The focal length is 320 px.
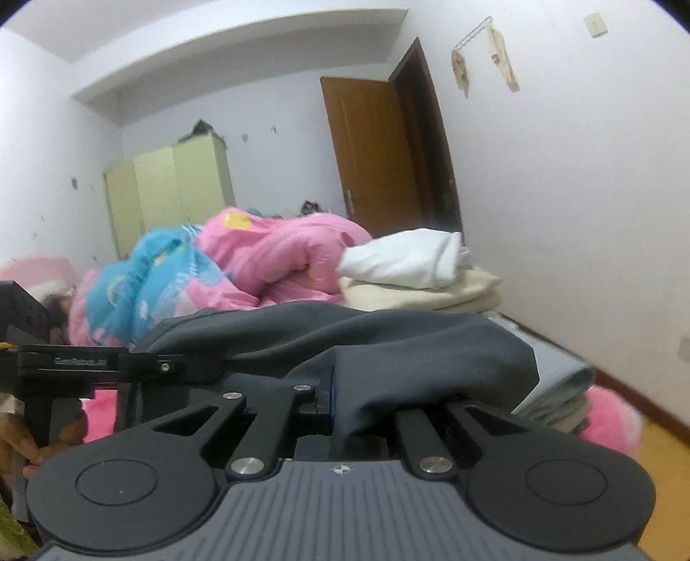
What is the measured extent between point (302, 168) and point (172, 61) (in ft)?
5.091

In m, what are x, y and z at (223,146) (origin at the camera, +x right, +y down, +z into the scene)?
(-1.029, -1.298, 2.458)

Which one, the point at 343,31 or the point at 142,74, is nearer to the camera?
the point at 142,74

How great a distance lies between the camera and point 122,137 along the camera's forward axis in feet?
7.544

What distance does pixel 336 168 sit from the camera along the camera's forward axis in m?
2.696

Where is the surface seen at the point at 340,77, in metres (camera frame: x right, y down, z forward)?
(-0.002, -1.866, 2.302)

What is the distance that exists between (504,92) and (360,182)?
1492mm

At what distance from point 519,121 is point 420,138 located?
1361 mm

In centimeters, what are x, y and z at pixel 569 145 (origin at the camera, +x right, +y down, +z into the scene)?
(91.6, -60.0, 94.2)

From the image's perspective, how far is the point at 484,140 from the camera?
1.554m

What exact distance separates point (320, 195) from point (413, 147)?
96.1 centimetres

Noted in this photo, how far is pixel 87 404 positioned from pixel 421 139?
9.028 feet

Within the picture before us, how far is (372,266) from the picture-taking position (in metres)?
0.519

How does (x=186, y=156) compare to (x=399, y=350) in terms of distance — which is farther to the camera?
(x=186, y=156)

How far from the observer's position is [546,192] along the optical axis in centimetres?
118.7

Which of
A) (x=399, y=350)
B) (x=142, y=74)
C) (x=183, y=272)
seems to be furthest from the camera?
(x=142, y=74)

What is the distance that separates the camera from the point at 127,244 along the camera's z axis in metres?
2.189

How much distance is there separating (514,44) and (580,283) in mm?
1128

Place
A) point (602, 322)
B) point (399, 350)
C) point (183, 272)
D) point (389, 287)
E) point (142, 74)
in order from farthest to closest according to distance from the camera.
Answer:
point (142, 74)
point (602, 322)
point (183, 272)
point (389, 287)
point (399, 350)

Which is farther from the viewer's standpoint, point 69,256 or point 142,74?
point 142,74

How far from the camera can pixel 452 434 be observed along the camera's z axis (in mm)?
73

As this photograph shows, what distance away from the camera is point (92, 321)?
0.891 m

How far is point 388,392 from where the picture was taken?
87mm
